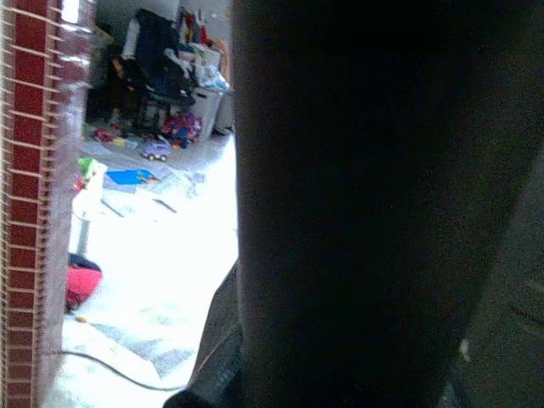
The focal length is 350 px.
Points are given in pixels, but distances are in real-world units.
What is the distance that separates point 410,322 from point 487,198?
0.028m

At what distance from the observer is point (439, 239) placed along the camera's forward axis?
6.4 cm

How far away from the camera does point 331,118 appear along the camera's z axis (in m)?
0.061

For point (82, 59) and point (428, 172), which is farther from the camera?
point (82, 59)

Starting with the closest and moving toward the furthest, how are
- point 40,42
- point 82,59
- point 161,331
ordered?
point 40,42 → point 82,59 → point 161,331

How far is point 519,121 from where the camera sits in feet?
0.198

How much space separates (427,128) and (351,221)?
0.021 meters

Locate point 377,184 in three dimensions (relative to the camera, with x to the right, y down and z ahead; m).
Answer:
(0.019, -0.003, 0.062)

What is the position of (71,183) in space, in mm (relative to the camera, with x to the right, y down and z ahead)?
(-397, -33, 694)

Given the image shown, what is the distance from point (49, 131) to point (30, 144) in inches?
1.44

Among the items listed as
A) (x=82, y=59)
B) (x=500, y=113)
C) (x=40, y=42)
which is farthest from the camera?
(x=82, y=59)

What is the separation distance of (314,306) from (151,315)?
3.965 ft

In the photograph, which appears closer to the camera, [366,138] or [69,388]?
[366,138]

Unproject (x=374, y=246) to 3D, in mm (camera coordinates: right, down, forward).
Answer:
(19, 9, 64)

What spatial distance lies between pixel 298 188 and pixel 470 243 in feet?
0.113

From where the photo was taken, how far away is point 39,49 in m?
0.484

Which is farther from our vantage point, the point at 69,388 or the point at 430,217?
the point at 69,388

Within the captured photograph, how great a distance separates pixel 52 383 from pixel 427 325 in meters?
1.072

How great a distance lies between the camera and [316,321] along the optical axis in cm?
6.9

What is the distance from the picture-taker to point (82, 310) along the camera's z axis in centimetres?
108.8

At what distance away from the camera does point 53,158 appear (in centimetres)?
55.4

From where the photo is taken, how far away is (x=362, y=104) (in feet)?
0.197

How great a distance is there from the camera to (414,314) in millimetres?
68
